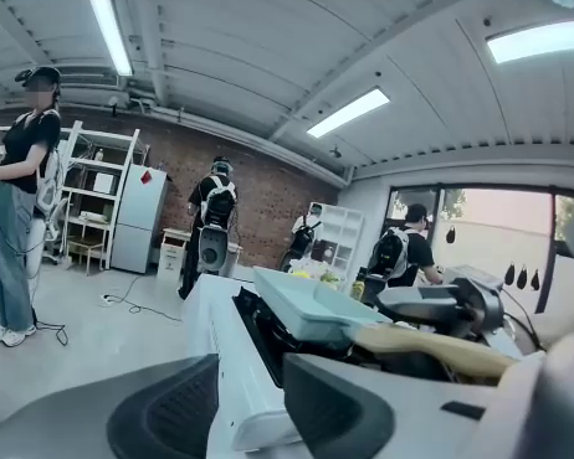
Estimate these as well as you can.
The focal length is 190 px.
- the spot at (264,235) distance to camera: 12 ft
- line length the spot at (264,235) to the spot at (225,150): 6 ft
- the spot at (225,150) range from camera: 11 ft
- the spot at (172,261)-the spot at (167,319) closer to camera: the spot at (167,319)
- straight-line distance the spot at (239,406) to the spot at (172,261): 9 ft
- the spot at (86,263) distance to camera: 6 ft
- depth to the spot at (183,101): 9 ft
